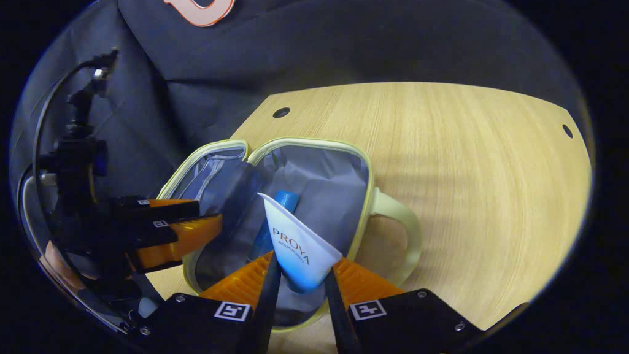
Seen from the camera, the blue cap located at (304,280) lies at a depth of 4.8 in.
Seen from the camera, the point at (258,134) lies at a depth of 19.9 in.
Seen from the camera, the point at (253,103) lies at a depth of 25.8 in.
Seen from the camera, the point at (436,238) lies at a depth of 8.4 in.
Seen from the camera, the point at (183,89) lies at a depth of 22.8 in.
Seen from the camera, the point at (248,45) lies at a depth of 15.9 in.
